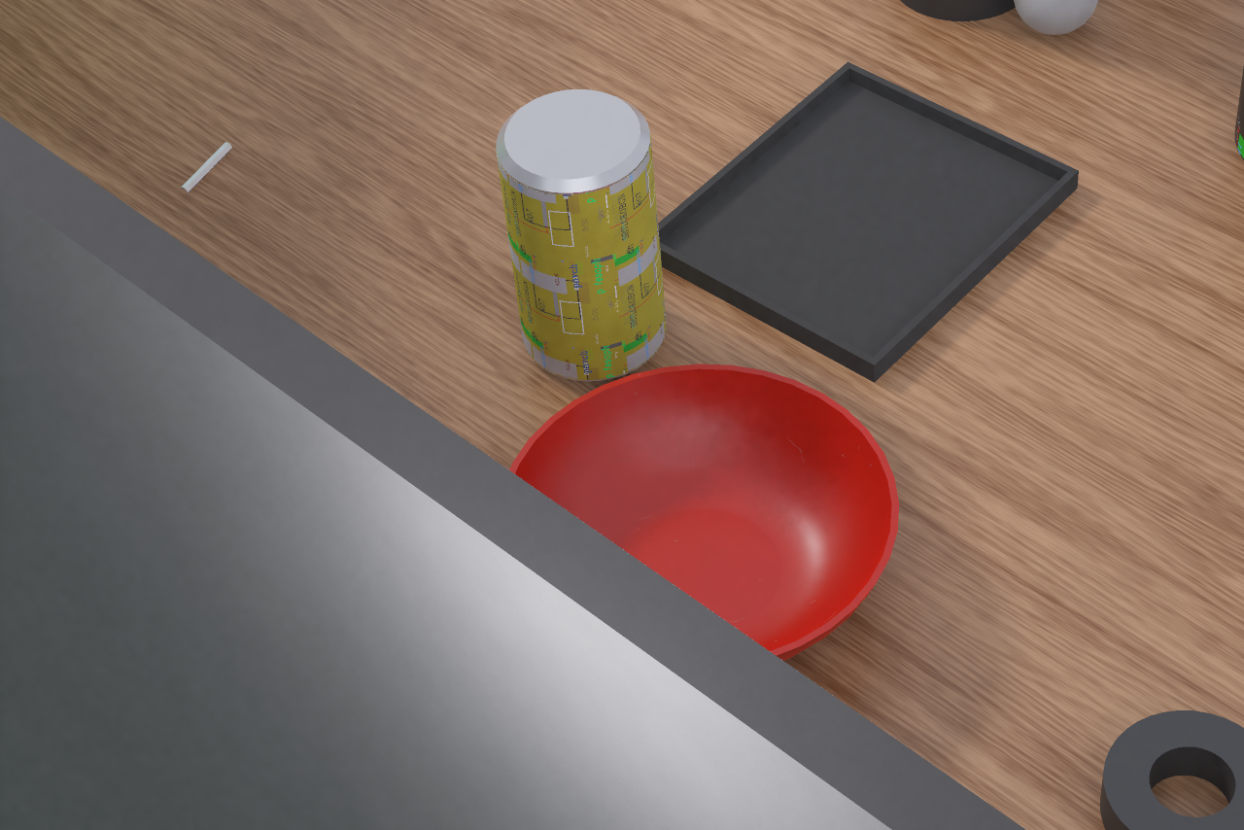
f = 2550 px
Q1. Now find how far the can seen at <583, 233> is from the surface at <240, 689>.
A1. Somewhere around 289 millimeters.

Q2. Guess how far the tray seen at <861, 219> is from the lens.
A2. Maybe 1205 millimeters.

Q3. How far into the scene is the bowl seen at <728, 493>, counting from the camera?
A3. Looks like 1092 millimeters.

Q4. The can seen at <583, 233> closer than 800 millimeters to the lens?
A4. no

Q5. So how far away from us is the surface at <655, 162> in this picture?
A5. Around 1247 millimeters.

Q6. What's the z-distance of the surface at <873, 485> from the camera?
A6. Estimated at 1051 millimeters.

